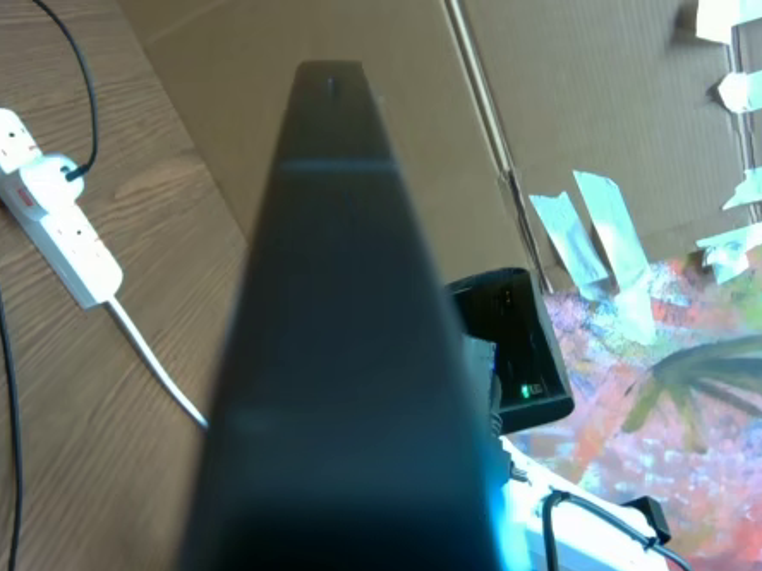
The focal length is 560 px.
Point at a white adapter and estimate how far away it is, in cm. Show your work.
Position in the image: (23, 172)
Edges: (20, 222), (80, 178)
Apparent size = √((80 - 20)² + (222 - 178)²) = 74 px
Physical size ≈ 6.9 cm
Depth = focal length × physical size / apparent size = 560 × 6.9 / 74 = 52.2 cm
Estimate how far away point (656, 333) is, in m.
0.93
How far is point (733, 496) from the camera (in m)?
1.08
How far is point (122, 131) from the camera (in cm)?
73.7
